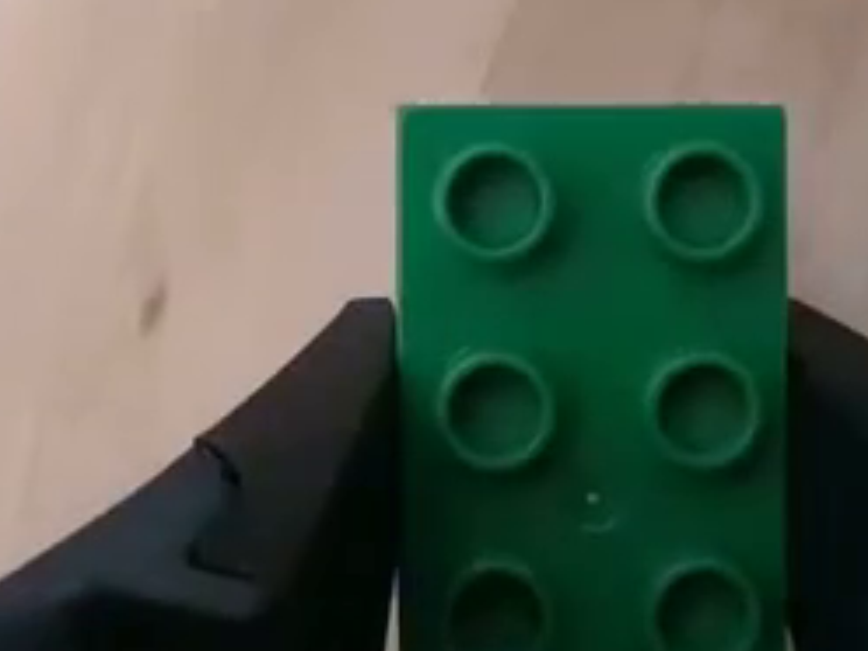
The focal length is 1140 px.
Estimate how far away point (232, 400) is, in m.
0.156
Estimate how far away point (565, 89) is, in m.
0.153
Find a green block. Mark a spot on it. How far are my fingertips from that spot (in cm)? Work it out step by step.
Where the fingertips would meet: pixel (558, 374), depth ≈ 11.0 cm
Green block: pixel (589, 215), depth ≈ 8.8 cm
Ahead = object depth − fingertip depth = 8.8 − 11.0 = -2.2 cm
Right of the fingertips ≈ 0.0 cm
Down from the fingertips ≈ -1.6 cm
Straight-line distance = √(ahead² + right² + down²) = √((-2.2)² + 0.0² + (-1.6)²) = 2.7 cm
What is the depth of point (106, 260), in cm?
16.8
